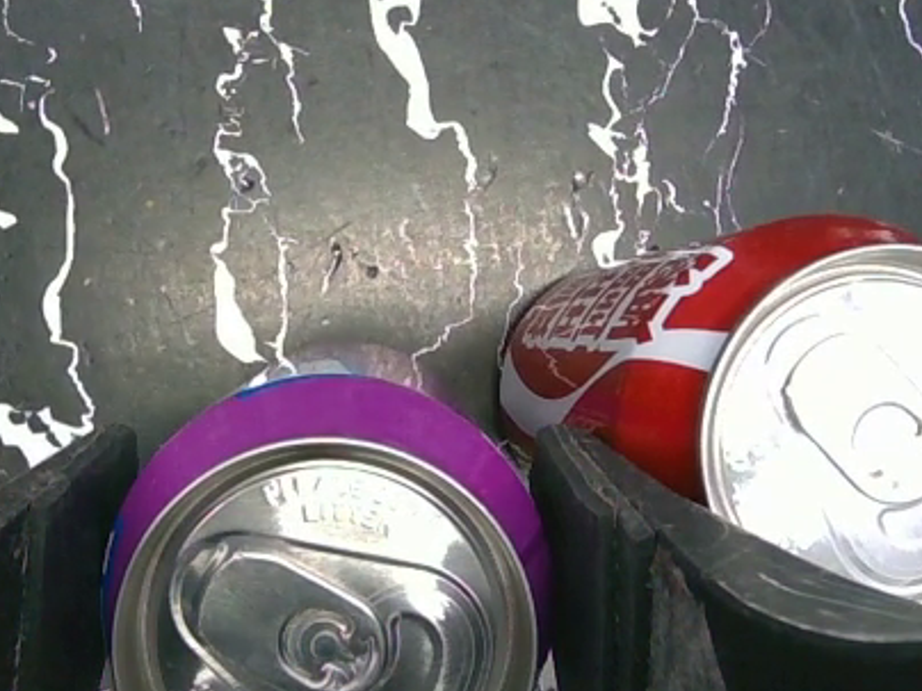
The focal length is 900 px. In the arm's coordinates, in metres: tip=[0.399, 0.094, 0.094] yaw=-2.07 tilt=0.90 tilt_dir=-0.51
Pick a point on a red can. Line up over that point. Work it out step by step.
Red can: pixel (868, 416)
Spot straight below the gripper: (340, 442)
Offset right in the image ≈ 0.070 m
Offset up in the image ≈ 0.006 m
Image right, in the arm's axes = (cos(yaw), sin(yaw)) = (cos(-2.07), sin(-2.07)) = (-0.479, -0.878)
Image up, in the arm's axes = (-sin(yaw), cos(yaw)) = (0.878, -0.479)
Move = offset right × image right + offset up × image up = 0.070 × (-0.479, -0.878) + 0.006 × (0.878, -0.479) = (-0.028, -0.064) m
New position = tip + move = (0.399, 0.094) + (-0.028, -0.064) = (0.371, 0.030) m
Length of the move = √((-0.028)² + (-0.064)²) = 0.070 m
Lined up before the move (within 0.02 m)? 0.070 ≥ 0.02, so no
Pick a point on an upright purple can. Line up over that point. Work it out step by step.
Upright purple can: pixel (325, 639)
Spot straight below the gripper: (340, 442)
Offset right in the image ≈ -0.002 m
Offset up in the image ≈ -0.022 m
Image right, in the arm's axes = (cos(yaw), sin(yaw)) = (cos(-2.07), sin(-2.07)) = (-0.479, -0.878)
Image up, in the arm's axes = (-sin(yaw), cos(yaw)) = (0.878, -0.479)
Move = offset right × image right + offset up × image up = -0.002 × (-0.479, -0.878) + (-0.022) × (0.878, -0.479) = (-0.018, 0.012) m
New position = tip + move = (0.399, 0.094) + (-0.018, 0.012) = (0.381, 0.106) m
Length of the move = √((-0.018)² + 0.012²) = 0.022 m
Lined up before the move (within 0.02 m)? 0.022 ≥ 0.02, so no
